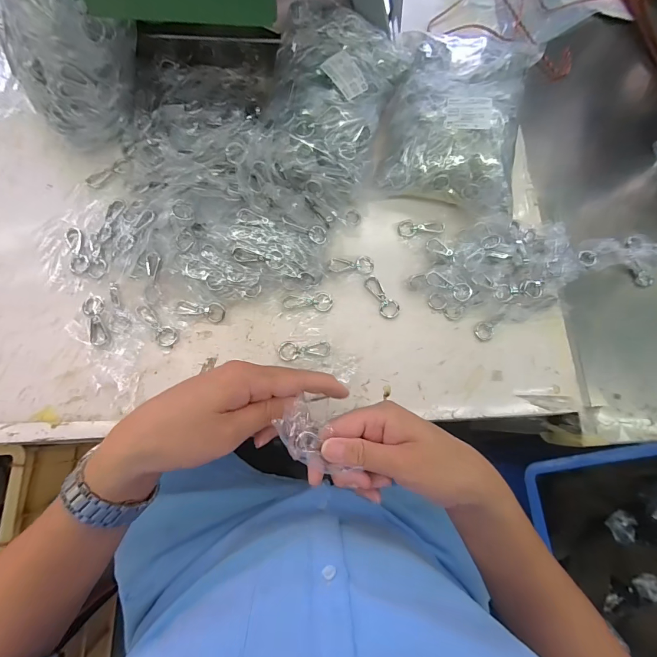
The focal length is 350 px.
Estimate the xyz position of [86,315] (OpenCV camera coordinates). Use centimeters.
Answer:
(-26.1, -1.4, 37.3)

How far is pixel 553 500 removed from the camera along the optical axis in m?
0.663

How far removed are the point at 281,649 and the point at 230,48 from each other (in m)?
0.641

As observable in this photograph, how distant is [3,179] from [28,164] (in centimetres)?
3.2

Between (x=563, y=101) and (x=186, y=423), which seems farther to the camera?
(x=563, y=101)

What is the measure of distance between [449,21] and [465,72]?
0.691 ft

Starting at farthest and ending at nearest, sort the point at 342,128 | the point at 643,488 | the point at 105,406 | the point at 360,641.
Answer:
the point at 643,488
the point at 342,128
the point at 105,406
the point at 360,641

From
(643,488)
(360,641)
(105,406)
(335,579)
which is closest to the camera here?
(360,641)

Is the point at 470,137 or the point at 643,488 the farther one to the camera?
the point at 643,488

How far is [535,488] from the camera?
599 millimetres

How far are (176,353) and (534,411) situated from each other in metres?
0.410

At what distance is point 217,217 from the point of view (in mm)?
372

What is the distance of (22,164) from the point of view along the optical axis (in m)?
0.419

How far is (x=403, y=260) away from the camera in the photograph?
43.4cm

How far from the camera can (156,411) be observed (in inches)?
9.72

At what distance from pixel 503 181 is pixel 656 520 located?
68.7 centimetres

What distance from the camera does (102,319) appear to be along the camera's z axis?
1.223 feet

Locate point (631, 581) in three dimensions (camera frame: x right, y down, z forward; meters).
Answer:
(0.484, 0.403, 0.551)

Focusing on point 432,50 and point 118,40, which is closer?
point 118,40

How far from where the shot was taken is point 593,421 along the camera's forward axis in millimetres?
399

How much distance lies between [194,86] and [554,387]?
570 millimetres

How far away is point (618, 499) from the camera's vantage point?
623 mm

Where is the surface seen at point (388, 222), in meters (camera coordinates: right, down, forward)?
(0.077, -0.136, 0.442)
